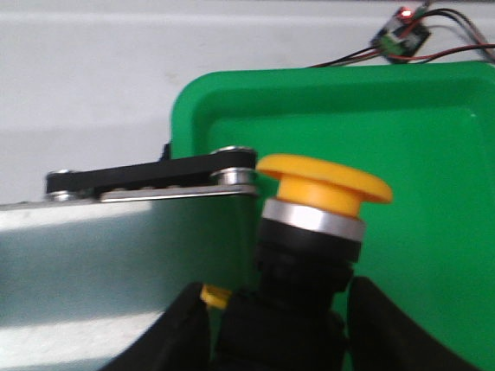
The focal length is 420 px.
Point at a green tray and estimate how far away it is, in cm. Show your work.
Pixel: (459, 251)
Edge pixels: (361, 258), (493, 67)
Apparent span = sqrt((493 - 361)^2 + (258 - 67)^2) = 232 px
Physical span: about 17.9 cm
Distance from the camera = focal length * physical span / apparent span = 420 * 17.9 / 232 = 32.4 cm
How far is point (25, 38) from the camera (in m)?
0.307
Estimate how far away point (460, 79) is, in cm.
32.3
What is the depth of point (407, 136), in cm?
33.3
